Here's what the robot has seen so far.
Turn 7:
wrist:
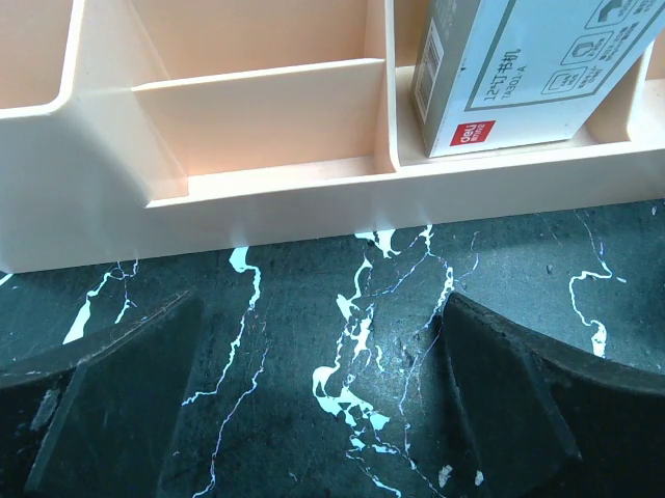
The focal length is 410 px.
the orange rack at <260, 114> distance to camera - 139mm.
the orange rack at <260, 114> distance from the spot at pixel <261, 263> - 59mm.
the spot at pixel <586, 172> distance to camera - 142mm.
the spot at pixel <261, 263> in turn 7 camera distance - 167mm.
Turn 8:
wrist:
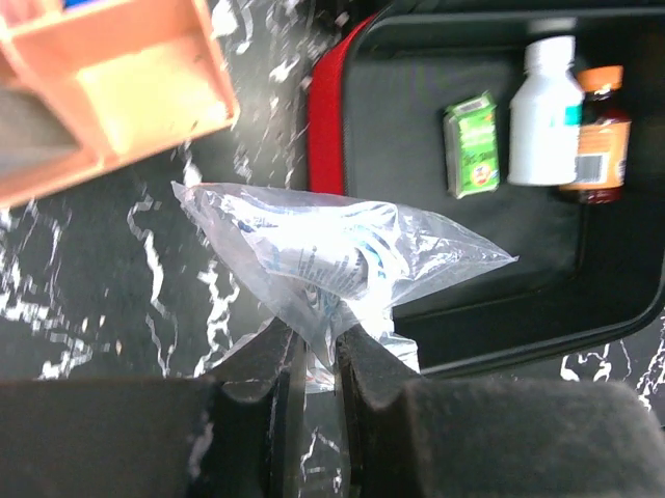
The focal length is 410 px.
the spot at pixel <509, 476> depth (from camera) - 29mm.
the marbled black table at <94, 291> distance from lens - 287mm.
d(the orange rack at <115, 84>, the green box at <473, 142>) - 244mm.
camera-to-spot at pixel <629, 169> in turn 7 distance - 143mm.
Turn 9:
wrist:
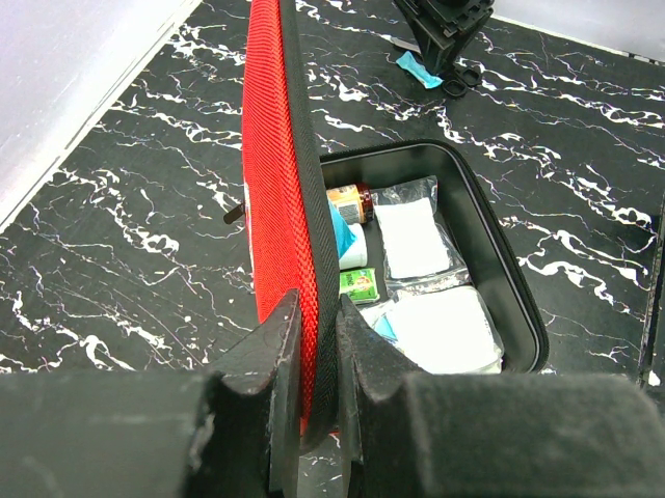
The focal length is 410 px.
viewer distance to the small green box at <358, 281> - 414mm.
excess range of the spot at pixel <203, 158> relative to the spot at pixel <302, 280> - 393mm.
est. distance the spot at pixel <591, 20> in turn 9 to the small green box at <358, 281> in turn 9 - 541mm.
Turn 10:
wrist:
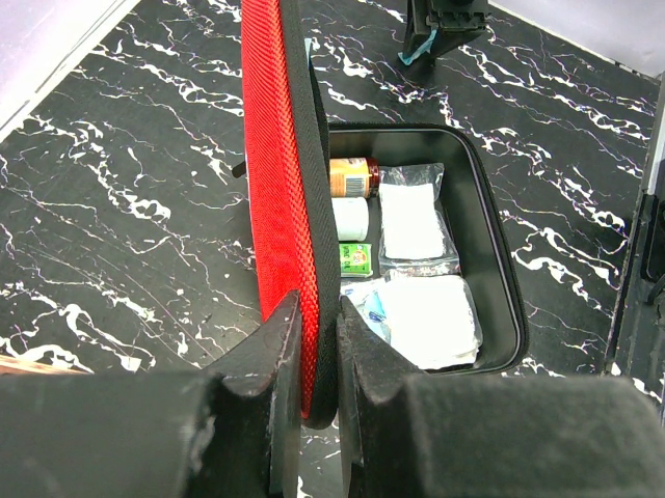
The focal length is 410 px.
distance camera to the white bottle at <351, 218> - 409mm.
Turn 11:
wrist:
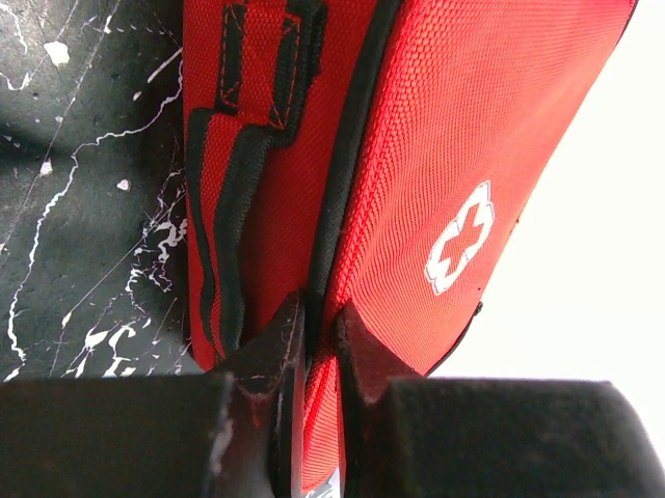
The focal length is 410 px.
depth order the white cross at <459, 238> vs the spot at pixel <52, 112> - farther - The white cross at <459, 238>.
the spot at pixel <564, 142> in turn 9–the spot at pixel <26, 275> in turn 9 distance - 671mm.
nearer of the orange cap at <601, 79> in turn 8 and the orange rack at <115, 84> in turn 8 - The orange rack.
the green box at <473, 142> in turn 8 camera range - 292mm.
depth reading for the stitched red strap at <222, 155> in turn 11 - 123mm.
